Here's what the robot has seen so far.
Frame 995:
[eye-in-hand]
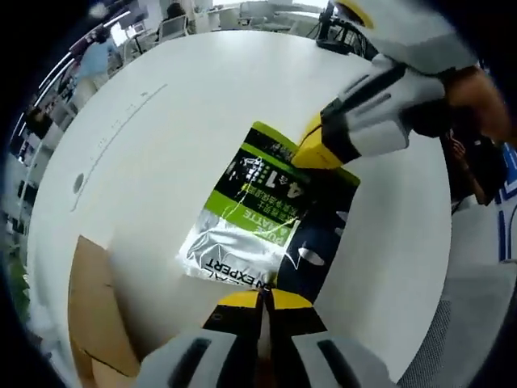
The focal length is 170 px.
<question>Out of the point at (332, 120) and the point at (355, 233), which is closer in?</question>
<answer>the point at (332, 120)</answer>
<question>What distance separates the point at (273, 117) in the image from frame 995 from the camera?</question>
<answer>0.181 metres</answer>
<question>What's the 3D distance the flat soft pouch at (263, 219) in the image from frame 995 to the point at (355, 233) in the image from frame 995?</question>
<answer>0.087 metres</answer>
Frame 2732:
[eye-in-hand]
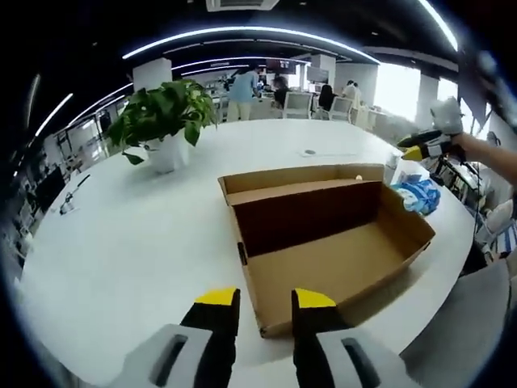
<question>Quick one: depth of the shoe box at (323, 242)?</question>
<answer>0.279 metres</answer>
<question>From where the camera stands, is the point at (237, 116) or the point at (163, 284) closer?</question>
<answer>the point at (163, 284)</answer>
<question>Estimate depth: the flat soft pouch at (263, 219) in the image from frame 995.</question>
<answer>0.138 metres</answer>
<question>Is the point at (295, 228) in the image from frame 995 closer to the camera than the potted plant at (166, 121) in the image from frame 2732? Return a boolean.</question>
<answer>true</answer>
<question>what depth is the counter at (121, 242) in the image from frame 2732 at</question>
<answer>0.266 metres</answer>
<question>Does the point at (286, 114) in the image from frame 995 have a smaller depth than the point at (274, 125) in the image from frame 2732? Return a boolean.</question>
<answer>true</answer>
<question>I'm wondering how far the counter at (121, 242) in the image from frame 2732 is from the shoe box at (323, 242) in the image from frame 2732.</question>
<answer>0.414 metres</answer>
